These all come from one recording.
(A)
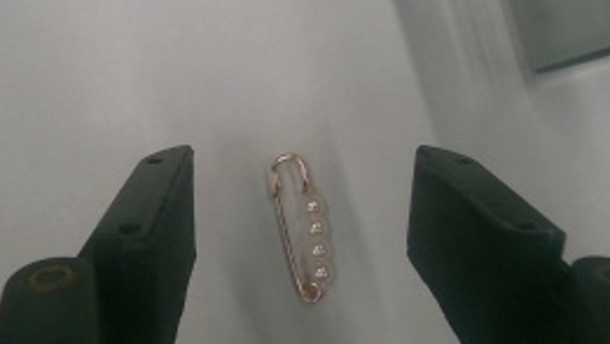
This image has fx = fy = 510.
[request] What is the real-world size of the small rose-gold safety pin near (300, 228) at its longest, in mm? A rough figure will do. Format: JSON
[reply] {"answer_mm": 38}
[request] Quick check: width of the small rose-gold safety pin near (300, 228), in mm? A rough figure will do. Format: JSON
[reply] {"answer_mm": 13}
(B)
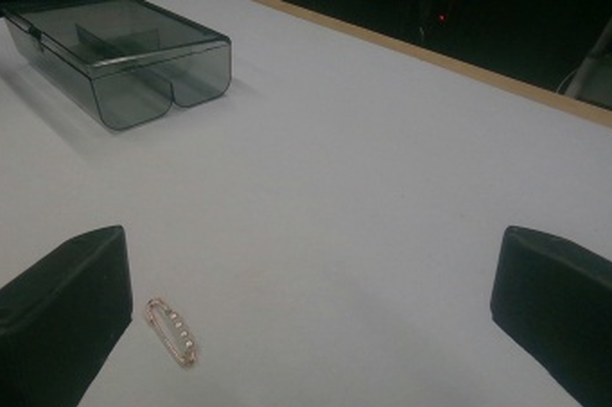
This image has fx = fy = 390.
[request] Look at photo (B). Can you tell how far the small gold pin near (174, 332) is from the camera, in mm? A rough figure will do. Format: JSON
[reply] {"answer_mm": 175}
